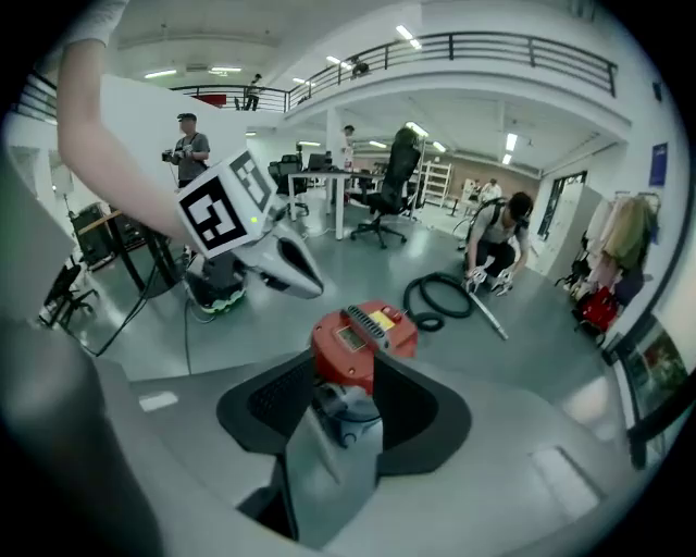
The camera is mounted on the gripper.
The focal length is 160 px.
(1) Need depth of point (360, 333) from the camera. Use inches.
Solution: 13.0 in
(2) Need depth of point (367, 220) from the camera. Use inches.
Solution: 101.4 in
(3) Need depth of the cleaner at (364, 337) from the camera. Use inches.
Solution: 12.7 in
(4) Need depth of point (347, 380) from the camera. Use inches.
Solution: 10.5 in
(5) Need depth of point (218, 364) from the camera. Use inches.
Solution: 23.7 in
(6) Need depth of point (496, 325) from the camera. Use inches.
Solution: 33.4 in
